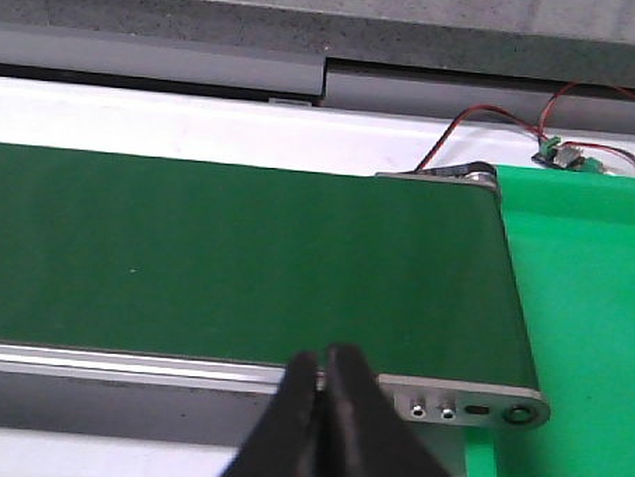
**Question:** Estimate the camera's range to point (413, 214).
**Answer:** 39.4 centimeters

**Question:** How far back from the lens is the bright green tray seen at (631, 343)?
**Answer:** 41.5 centimeters

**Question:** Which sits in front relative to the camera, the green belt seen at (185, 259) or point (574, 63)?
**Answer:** the green belt seen at (185, 259)

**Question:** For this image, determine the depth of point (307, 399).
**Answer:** 9.5 centimeters

